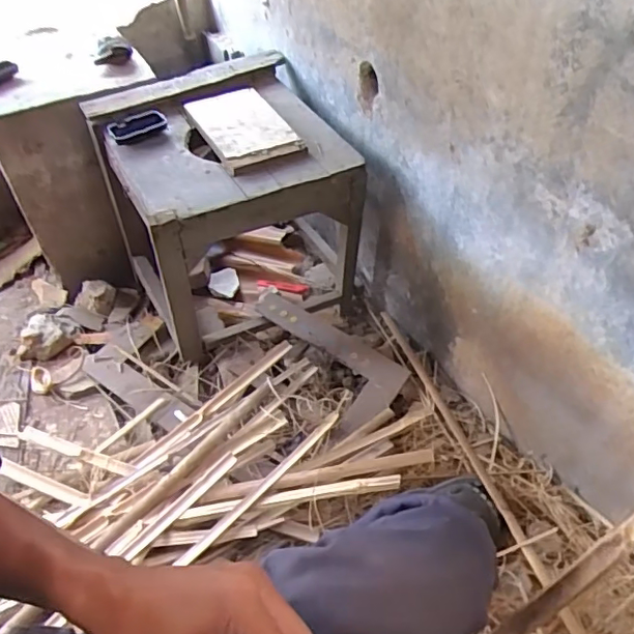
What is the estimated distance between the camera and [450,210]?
3.350 feet

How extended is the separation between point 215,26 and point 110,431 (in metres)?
1.025

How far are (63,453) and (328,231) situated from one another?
805 mm

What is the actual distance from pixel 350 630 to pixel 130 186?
851mm

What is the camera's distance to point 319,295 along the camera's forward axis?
1.406 metres

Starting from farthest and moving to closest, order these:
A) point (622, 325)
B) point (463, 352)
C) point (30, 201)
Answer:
1. point (30, 201)
2. point (463, 352)
3. point (622, 325)

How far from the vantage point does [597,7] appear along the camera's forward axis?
65.4cm

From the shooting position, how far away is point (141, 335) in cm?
129.0

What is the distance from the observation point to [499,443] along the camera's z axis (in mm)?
1143

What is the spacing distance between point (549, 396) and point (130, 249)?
3.192 ft

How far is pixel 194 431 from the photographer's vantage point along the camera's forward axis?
1130 millimetres

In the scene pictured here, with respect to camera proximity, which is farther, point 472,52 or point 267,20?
point 267,20

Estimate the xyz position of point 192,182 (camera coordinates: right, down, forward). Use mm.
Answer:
(-225, -242, 1050)

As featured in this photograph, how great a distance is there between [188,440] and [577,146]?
2.720 feet

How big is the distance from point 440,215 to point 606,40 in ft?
1.397

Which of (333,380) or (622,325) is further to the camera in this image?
(333,380)

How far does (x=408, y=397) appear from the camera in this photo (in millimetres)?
1227

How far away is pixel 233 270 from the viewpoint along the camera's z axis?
1472 millimetres

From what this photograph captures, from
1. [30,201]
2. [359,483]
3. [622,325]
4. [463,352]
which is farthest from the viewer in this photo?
[30,201]

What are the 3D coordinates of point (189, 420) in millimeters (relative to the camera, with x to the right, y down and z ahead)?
(-254, 205, 1154)

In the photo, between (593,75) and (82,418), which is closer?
(593,75)

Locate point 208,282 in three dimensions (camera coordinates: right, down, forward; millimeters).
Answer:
(-271, -87, 1456)

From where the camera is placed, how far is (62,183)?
128.6 centimetres
